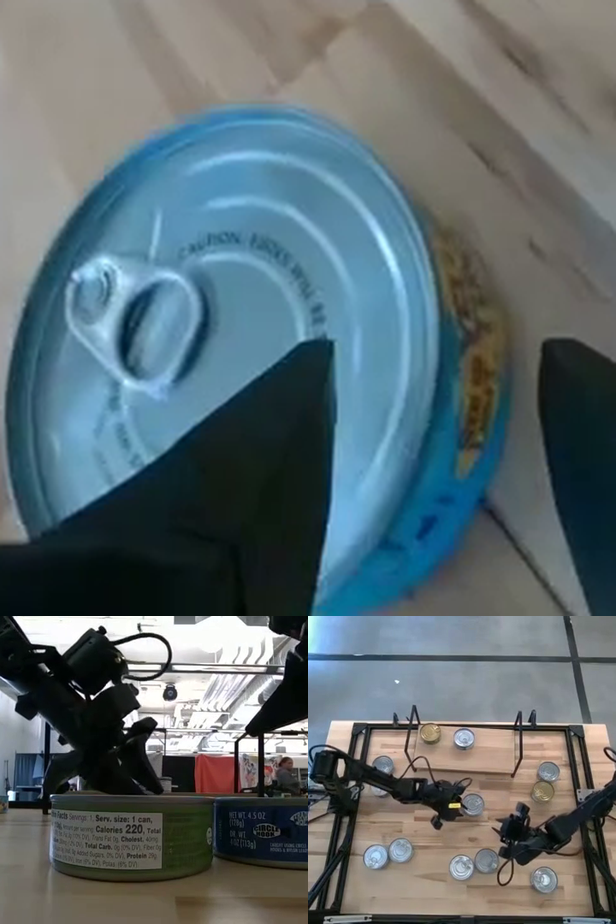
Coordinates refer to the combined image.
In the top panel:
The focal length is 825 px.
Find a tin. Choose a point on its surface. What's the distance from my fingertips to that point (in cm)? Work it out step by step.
Where the fingertips would meet: pixel (448, 381), depth: about 11.0 cm
Tin: pixel (221, 356), depth: about 12.6 cm
Ahead = object depth - fingertip depth = 12.6 - 11.0 = 1.6 cm
Right of the fingertips: about -3.3 cm
Down from the fingertips: about -0.1 cm
Total distance = sqrt(ahead^2 + right^2 + down^2) = sqrt(1.6^2 + (-3.3)^2 + (-0.1)^2) = 3.7 cm
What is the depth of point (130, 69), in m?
0.210
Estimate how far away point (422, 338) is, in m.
0.111
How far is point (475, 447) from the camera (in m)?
0.123
